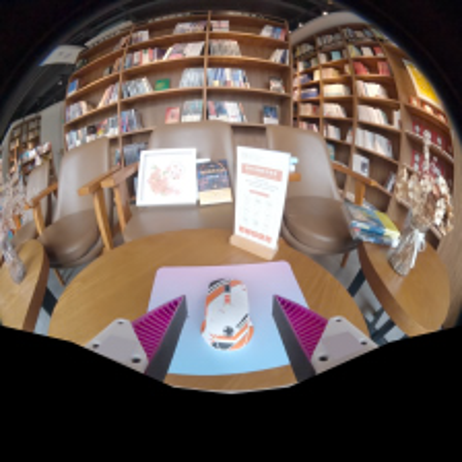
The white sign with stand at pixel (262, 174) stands 20.3 centimeters high.
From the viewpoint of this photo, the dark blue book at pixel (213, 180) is 81.6 centimeters away.
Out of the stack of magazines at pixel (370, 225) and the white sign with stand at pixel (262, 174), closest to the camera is the white sign with stand.
